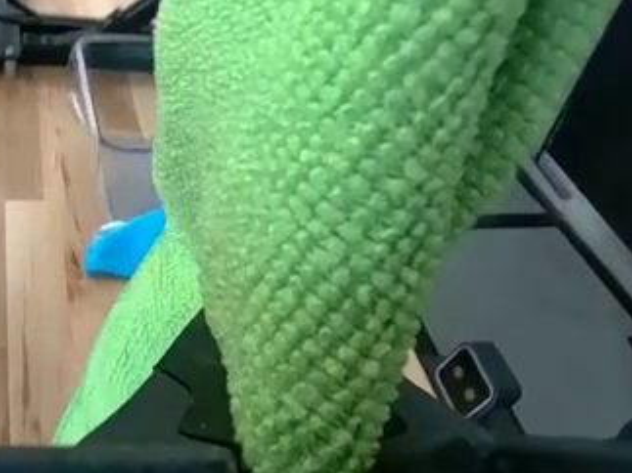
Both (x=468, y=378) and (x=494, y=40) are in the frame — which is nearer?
(x=494, y=40)

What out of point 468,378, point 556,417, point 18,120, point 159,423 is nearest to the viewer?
point 159,423

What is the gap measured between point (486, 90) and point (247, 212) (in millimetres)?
28

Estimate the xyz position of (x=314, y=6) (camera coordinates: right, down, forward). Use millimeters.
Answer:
(0, -25, 69)

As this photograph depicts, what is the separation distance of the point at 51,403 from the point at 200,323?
0.360 m

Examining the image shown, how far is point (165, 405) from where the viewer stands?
6.5 centimetres

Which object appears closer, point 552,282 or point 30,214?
point 30,214

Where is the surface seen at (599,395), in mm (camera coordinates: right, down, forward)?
(750, 428, 1887)

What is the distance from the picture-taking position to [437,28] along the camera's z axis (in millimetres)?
64

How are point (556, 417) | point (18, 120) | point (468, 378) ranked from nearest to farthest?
point (468, 378) < point (18, 120) < point (556, 417)

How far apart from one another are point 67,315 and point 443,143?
1.415 ft

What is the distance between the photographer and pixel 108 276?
48.2cm

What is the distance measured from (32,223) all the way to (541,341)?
173.3cm

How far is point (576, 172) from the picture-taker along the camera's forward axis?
8.508ft

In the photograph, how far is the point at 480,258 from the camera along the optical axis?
6.979ft

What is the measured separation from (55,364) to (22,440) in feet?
0.191

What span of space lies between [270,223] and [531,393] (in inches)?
73.41

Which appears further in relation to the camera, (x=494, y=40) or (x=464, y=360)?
(x=464, y=360)

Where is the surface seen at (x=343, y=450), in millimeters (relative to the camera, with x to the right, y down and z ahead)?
(2, 20, 62)

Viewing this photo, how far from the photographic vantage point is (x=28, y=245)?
0.473m

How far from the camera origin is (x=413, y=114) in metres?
0.065

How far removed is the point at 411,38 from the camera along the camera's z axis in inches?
2.52

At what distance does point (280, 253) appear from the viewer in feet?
0.229
